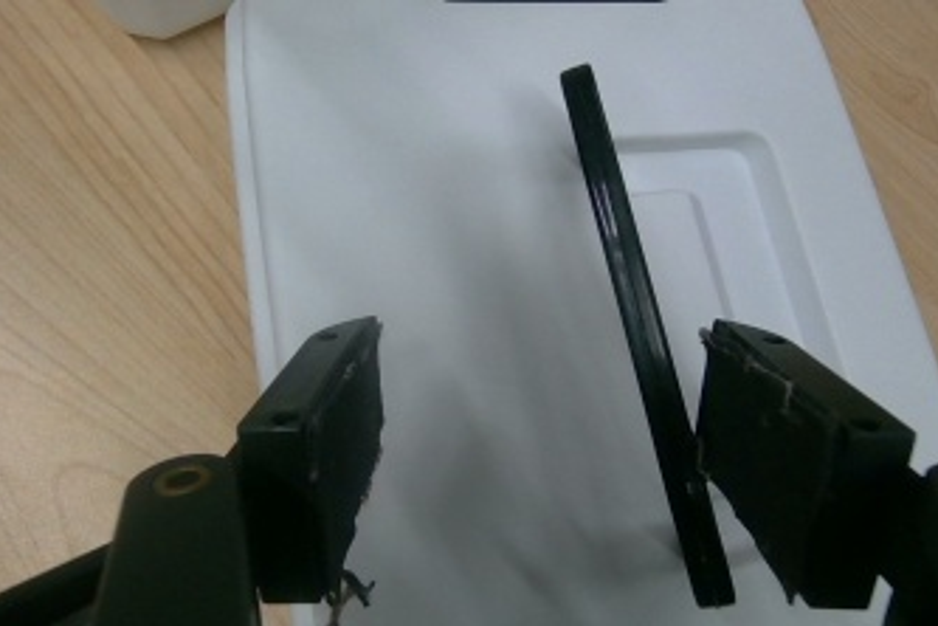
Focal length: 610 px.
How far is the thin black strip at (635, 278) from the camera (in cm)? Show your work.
True size: about 11.6 cm
Opposite edges: (580, 65), (719, 603)
Size in pixels = sqrt((719 - 580)^2 + (603 - 65)^2) = 556 px
Distance from the camera = focal length * true size / size in pixels = 610 * 11.6 / 556 = 12.7 cm
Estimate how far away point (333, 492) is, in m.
0.078
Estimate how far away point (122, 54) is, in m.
0.167
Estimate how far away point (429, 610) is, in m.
0.129
